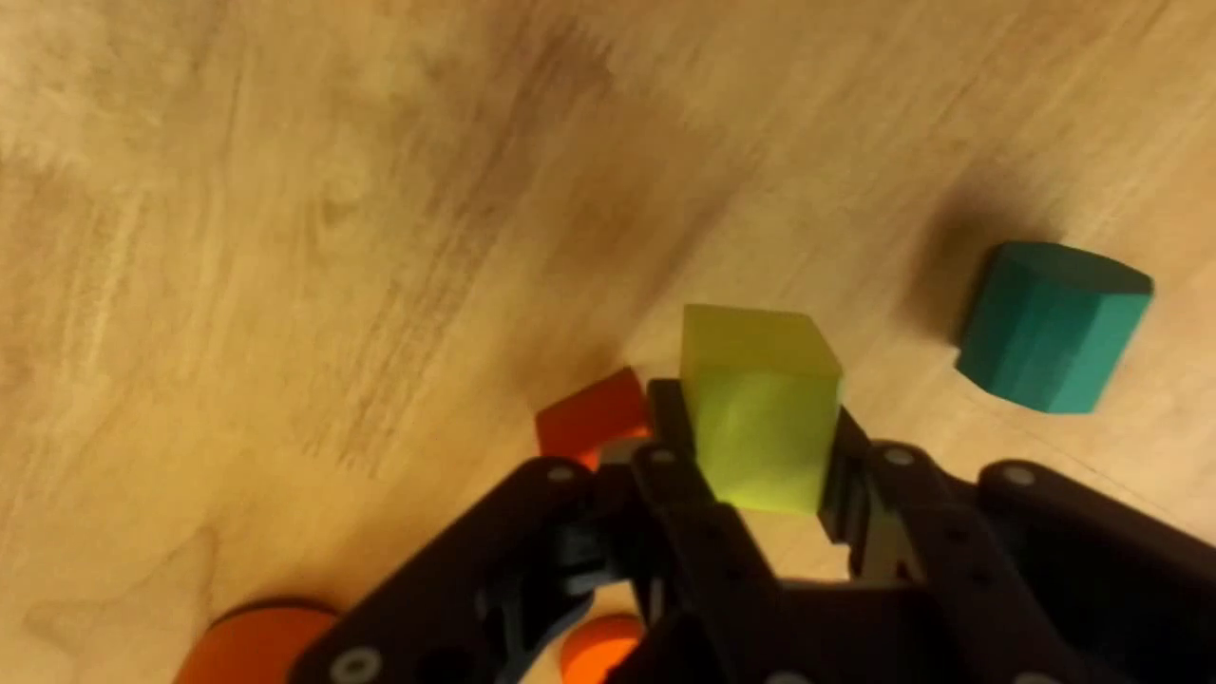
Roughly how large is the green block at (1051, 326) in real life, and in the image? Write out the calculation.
True size ≈ 4.9 cm
Opposite edges: (1021, 405), (1081, 249)
Apparent size = √((1081 - 1021)² + (405 - 249)²) = 167 px
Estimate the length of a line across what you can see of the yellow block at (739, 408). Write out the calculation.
True size ≈ 3.1 cm
Opposite edges: (686, 404), (839, 416)
Apparent size = √((839 - 686)² + (416 - 404)²) = 153 px
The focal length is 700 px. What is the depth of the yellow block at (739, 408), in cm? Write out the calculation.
Distance from the camera = focal length · true size / apparent size = 700 · 3.1 / 153 = 14.2 cm
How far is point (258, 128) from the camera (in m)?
0.15
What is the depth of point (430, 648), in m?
0.08
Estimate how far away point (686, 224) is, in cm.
18.5
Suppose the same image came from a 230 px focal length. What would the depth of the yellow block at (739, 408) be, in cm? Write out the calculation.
Distance from the camera = focal length · true size / apparent size = 230 · 3.1 / 153 = 4.7 cm
